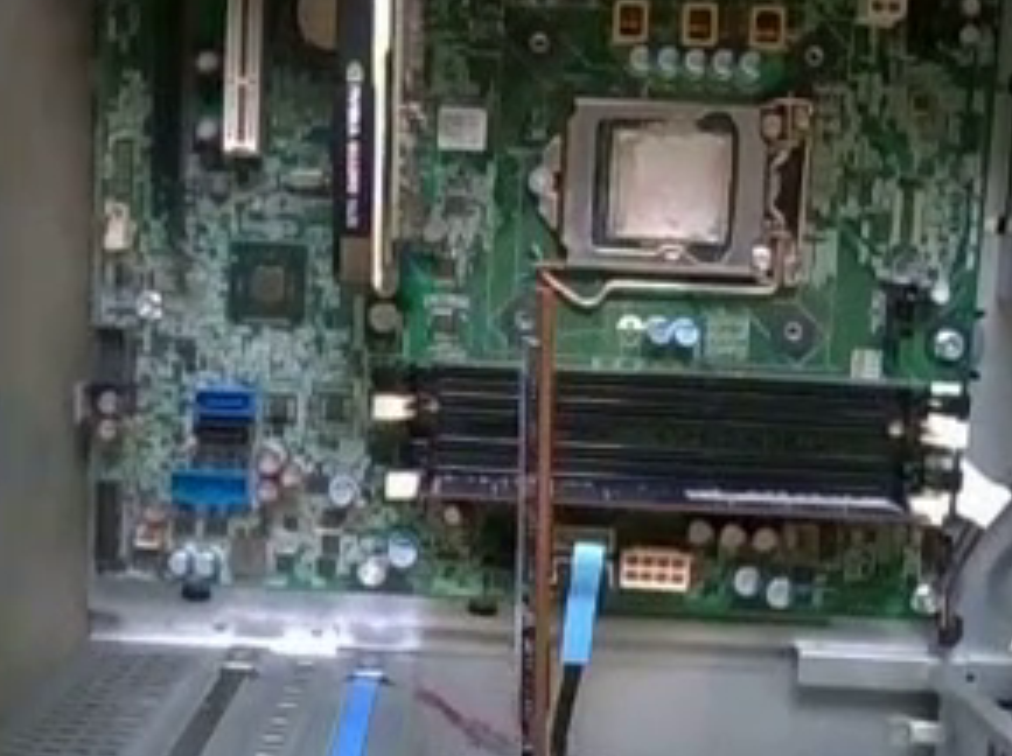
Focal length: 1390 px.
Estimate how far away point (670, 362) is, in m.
0.388
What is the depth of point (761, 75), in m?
0.377
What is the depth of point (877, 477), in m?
0.380
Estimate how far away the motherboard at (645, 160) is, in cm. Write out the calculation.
Actual size ≈ 24.3 cm
Edges: (99, 143), (981, 172)
Apparent size = √((981 − 99)² + (172 − 143)²) = 882 px
Distance = focal length × actual size / apparent size = 1390 × 24.3 / 882 = 38.3 cm
